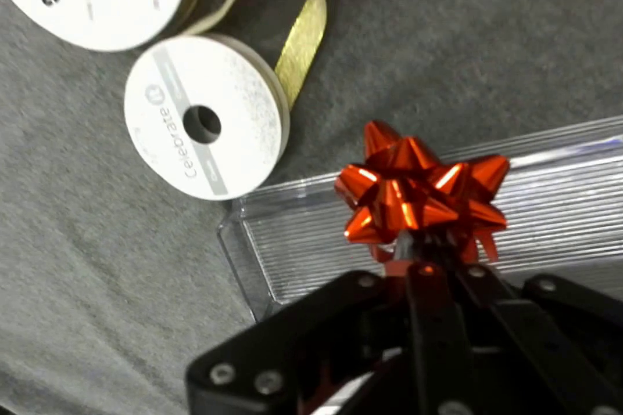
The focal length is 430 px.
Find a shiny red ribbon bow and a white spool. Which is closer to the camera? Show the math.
Shiny red ribbon bow: at (405, 192), depth ≈ 14.9 cm
White spool: at (193, 71), depth ≈ 20.3 cm
Compare the depths: 14.9 < 20.3
Closer: shiny red ribbon bow
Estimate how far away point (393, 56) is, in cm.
20.3
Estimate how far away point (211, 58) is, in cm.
19.9
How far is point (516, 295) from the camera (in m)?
0.116
